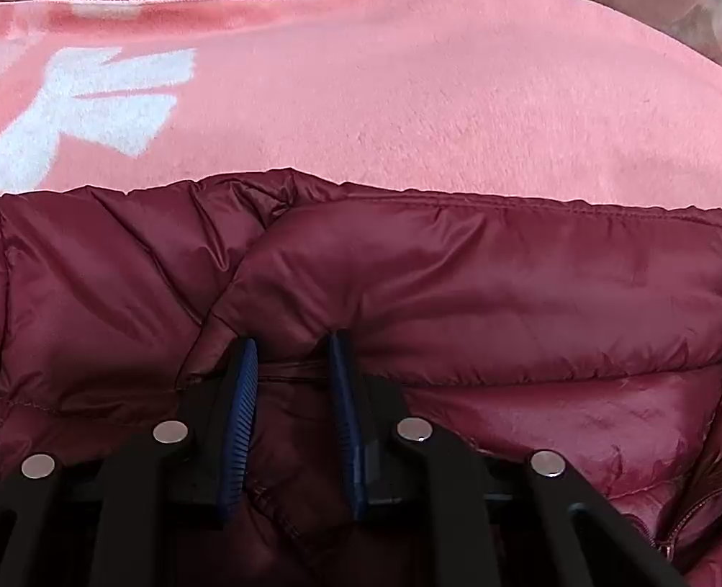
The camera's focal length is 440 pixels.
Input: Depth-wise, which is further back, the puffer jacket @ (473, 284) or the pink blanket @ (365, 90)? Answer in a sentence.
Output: Between the puffer jacket @ (473, 284) and the pink blanket @ (365, 90), the greater distance from the camera belongs to the pink blanket.
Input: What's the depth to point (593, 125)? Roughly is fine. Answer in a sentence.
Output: Measured from the camera, point (593, 125) is 6 inches away.
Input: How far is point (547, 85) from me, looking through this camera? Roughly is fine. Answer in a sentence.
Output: The image puts point (547, 85) at a depth of 6 inches.
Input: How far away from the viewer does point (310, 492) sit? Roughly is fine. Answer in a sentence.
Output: From where the picture was taken, point (310, 492) is about 4 inches away.
